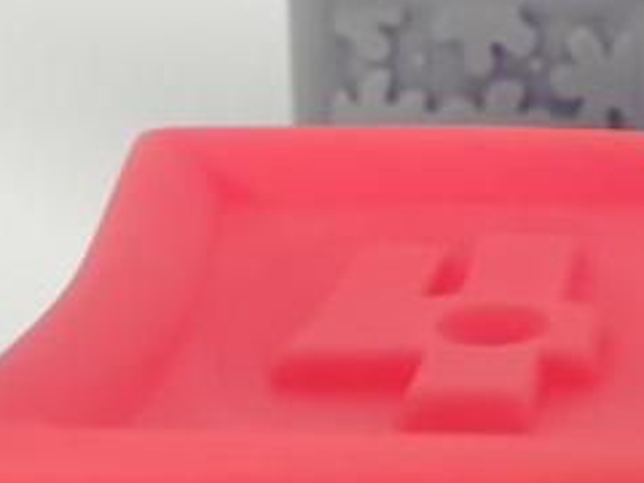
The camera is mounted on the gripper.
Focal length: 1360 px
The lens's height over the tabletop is 236 mm.
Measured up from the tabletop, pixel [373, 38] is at 51 mm.
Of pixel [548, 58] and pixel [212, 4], pixel [212, 4] is lower.
